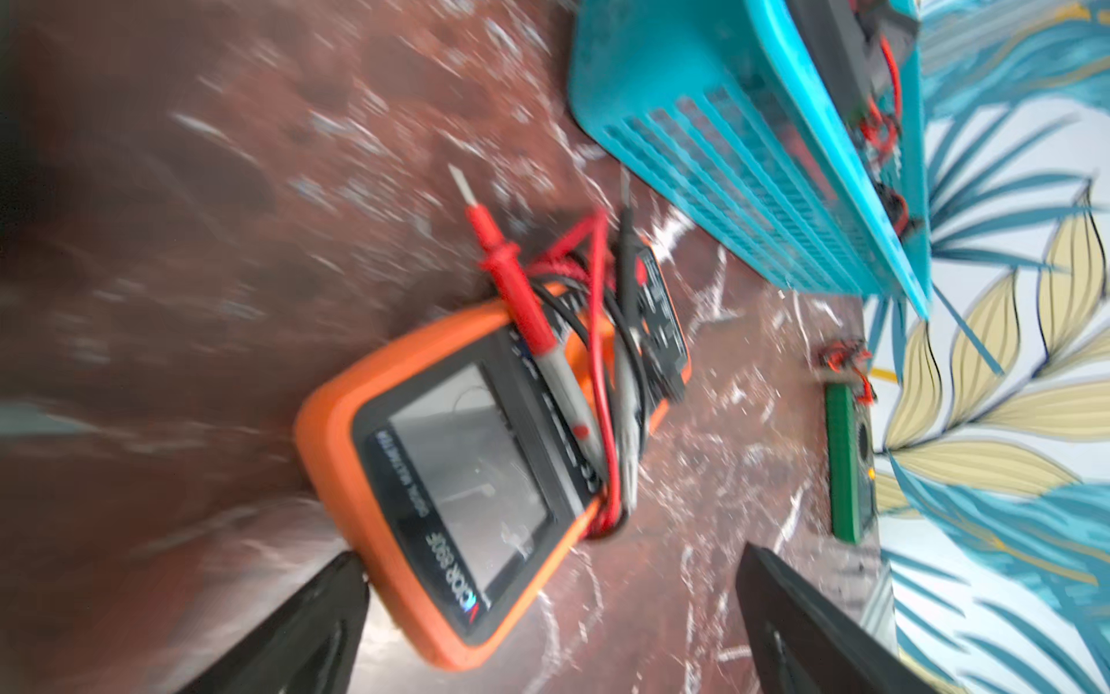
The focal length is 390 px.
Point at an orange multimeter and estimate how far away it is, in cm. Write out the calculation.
Pixel: (457, 480)
Edges: (382, 349), (527, 607)
Apparent span = √((527 − 382)² + (607 − 349)²) = 296 px
Actual span ≈ 8.0 cm
Depth = focal length × actual span / apparent span = 390 × 8.0 / 296 = 10.5 cm
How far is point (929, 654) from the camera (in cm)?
60.8
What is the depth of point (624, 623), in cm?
20.8
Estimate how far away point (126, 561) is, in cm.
9.3
